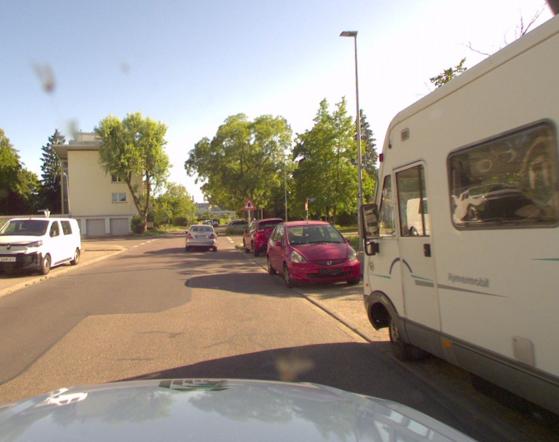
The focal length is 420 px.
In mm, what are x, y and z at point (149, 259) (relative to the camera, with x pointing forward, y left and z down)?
(17361, 5744, 1666)

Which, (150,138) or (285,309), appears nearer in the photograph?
(285,309)

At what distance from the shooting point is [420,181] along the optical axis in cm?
413

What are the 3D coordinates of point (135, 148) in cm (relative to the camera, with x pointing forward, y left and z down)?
(4892, 1802, -874)

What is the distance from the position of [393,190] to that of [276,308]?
3.72 m

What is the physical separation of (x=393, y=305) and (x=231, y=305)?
3.65 meters

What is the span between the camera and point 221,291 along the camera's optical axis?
9.29 meters

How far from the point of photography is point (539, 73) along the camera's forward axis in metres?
2.82

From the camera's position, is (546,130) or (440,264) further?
(440,264)

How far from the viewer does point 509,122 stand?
308 cm

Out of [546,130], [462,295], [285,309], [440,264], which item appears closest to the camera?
[546,130]

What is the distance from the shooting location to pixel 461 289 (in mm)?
3655

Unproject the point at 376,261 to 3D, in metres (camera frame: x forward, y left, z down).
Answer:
(5.13, -1.01, 0.45)

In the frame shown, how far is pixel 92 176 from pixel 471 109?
5783cm

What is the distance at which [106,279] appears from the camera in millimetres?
11279

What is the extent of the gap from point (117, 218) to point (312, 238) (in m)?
43.3

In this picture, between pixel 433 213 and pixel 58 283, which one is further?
pixel 58 283

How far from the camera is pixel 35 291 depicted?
928 centimetres

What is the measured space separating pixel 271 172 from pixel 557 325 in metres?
55.2

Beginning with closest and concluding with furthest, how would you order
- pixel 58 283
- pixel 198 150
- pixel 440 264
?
pixel 440 264
pixel 58 283
pixel 198 150

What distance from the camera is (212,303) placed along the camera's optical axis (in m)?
7.80

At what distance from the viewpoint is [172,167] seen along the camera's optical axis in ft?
179

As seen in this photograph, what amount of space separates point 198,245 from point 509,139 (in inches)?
738
